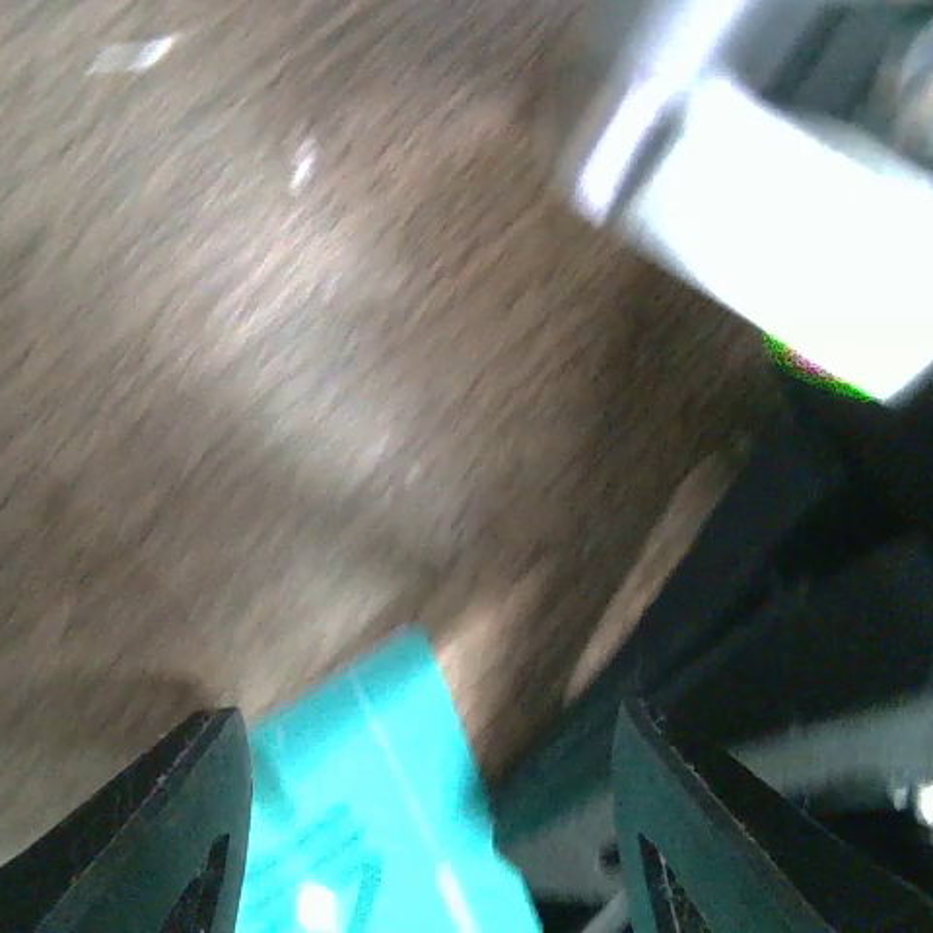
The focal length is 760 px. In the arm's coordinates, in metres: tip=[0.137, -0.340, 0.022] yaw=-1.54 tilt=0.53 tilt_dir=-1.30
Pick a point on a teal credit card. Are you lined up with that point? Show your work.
Teal credit card: pixel (370, 840)
Where the gripper would land: (371, 682)
Offset right in the image ≈ -0.002 m
Offset up in the image ≈ -0.026 m
Image right, in the arm's axes = (cos(yaw), sin(yaw)) = (cos(-1.54), sin(-1.54)) = (0.031, -1.000)
Image up, in the arm's axes = (-sin(yaw), cos(yaw)) = (1.000, 0.031)
Move = offset right * image right + offset up * image up = -0.002 * (0.031, -1.000) + (-0.026) * (1.000, 0.031) = (-0.026, 0.001) m
New position = tip + move = (0.137, -0.340) + (-0.026, 0.001) = (0.111, -0.339) m
Length of the move = sqrt((-0.026)^2 + 0.001^2) = 0.026 m
Lined up (within 0.02 m)? 0.026 >= 0.02, so no
